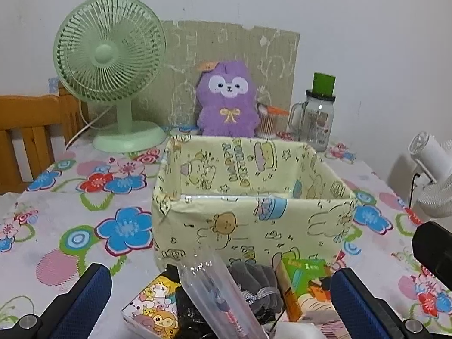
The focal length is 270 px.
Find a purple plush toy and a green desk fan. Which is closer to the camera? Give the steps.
Purple plush toy: pixel (225, 86), depth ≈ 56.4 cm
Green desk fan: pixel (110, 45), depth ≈ 37.4 cm
Comparison: 37.4 < 56.4
Closer to the camera: green desk fan
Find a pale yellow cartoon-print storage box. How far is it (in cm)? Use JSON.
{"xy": [263, 201], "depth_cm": 22.0}
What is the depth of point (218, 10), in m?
0.546
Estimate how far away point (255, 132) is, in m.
0.650
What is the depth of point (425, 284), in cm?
25.3
